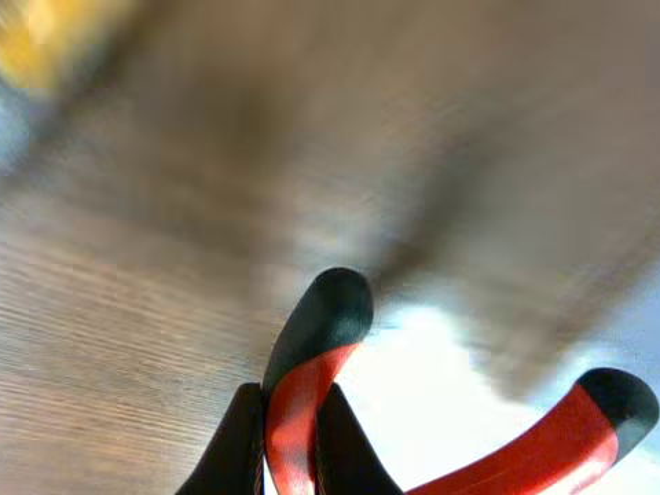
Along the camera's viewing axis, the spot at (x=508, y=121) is 9.7 centimeters out.
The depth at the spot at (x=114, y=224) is 9.1 centimeters.
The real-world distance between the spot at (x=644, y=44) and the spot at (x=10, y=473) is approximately 19.3 centimeters.
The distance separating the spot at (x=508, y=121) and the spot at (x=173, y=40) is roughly 6.9 centimeters.
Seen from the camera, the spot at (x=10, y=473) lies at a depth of 12.3 centimeters.
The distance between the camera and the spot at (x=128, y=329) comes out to 10.5 centimeters.
